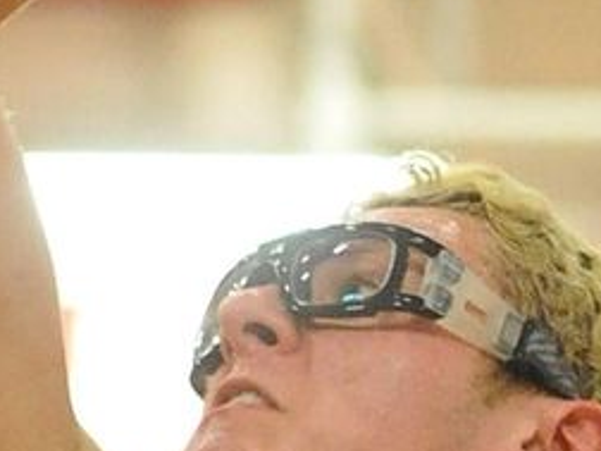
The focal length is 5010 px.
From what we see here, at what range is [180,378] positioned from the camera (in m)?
10.4

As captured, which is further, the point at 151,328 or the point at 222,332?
the point at 151,328

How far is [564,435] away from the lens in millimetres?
4013

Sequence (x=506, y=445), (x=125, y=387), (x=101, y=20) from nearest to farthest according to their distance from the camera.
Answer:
(x=506, y=445), (x=125, y=387), (x=101, y=20)

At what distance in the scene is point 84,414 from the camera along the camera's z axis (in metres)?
10.5

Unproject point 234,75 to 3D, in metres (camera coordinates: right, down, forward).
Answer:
(-0.19, -0.45, 14.92)

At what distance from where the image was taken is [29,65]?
1499 cm

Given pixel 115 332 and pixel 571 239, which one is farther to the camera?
pixel 115 332

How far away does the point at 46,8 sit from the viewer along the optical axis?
13698 millimetres

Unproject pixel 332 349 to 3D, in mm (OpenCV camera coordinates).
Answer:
(25, 97, 3924)

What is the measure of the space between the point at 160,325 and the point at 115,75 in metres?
4.49

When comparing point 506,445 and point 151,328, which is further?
point 151,328

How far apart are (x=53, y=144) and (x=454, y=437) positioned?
10.7m

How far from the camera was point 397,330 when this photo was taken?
3.94 m

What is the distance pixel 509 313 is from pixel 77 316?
6.66 meters

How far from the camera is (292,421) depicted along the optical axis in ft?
12.6

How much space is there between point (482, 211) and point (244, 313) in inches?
10.1

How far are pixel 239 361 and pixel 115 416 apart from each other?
6.47 meters

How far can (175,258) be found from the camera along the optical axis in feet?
35.1

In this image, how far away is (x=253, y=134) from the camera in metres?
14.6

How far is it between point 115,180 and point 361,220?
671cm

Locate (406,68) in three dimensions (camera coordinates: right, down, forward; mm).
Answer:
(297, -441, 14030)

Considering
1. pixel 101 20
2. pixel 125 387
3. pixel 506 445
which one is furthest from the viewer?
pixel 101 20
